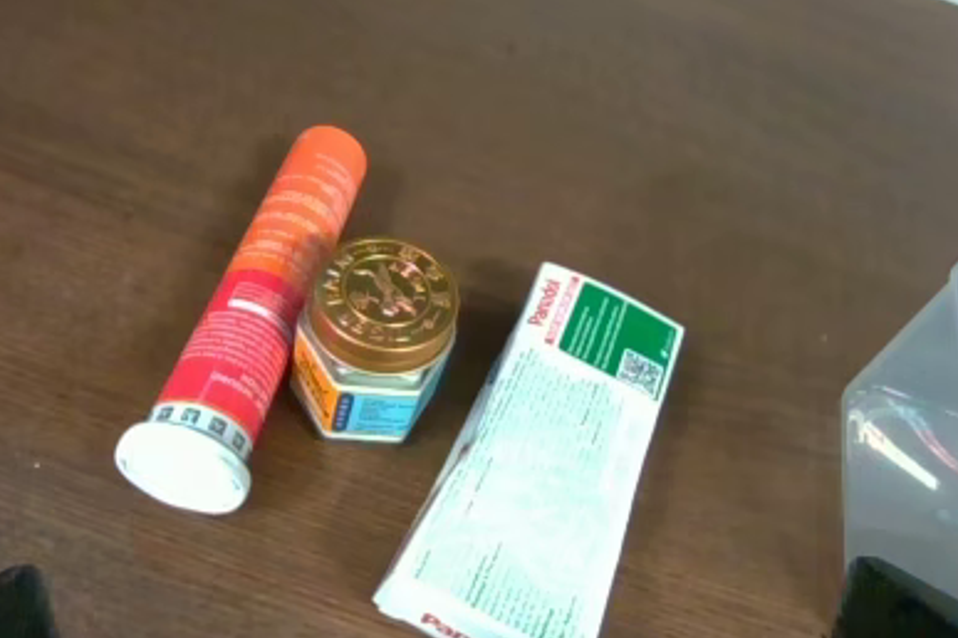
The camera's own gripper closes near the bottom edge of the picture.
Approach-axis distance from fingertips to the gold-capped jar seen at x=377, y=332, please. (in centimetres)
approximately 11.1cm
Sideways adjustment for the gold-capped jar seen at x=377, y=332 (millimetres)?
19mm left
